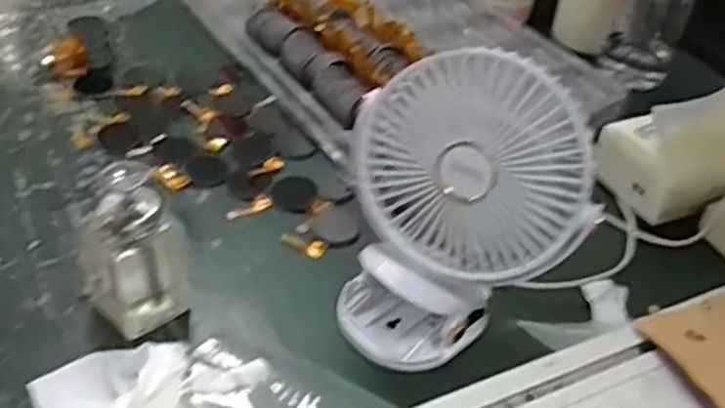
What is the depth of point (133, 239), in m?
0.47
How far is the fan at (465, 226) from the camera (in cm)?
49.4
